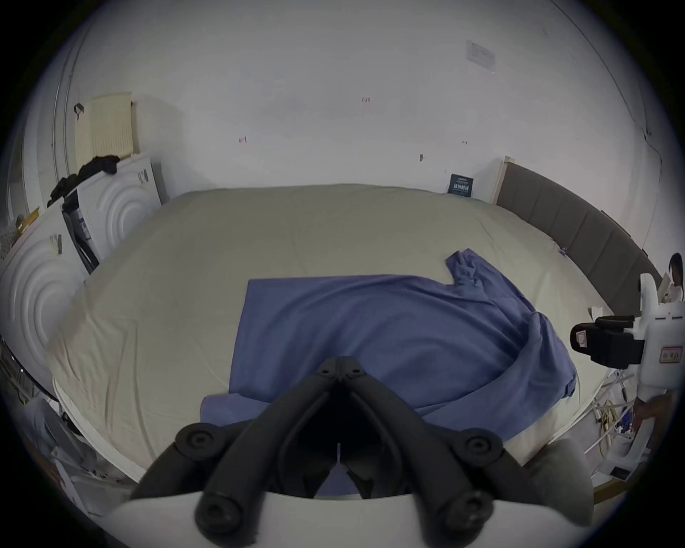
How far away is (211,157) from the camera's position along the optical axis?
865 mm

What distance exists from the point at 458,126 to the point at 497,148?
0.338 meters

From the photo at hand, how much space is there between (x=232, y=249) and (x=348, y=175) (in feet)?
2.618

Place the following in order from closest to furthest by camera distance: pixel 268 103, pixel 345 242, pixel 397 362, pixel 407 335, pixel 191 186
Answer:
pixel 397 362 < pixel 407 335 < pixel 345 242 < pixel 268 103 < pixel 191 186

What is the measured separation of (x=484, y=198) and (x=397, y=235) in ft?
3.534

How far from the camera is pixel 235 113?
2.410 feet

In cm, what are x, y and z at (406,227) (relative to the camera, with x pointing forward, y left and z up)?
(59.1, -19.5, 14.5)

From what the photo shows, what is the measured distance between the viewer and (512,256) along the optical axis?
0.510m

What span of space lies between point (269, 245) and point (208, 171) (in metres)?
0.917

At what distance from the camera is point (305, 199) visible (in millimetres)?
750

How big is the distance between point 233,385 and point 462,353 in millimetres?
329

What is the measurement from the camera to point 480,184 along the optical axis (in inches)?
41.37

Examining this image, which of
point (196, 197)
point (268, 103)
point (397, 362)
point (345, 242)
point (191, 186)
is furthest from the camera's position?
point (191, 186)

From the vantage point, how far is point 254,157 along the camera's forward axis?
35.68 inches

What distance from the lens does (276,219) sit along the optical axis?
595 millimetres

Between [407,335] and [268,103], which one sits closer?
[407,335]

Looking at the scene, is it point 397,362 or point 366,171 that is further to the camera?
point 366,171

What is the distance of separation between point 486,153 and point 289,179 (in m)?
1.219

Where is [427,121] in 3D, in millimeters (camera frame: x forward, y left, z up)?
(824, -456, 828)

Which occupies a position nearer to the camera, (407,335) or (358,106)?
(407,335)

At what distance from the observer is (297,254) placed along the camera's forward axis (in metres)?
0.451

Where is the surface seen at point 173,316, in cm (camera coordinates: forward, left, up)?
(28.7, 31.6, -7.9)

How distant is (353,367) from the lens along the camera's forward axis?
9.3 centimetres
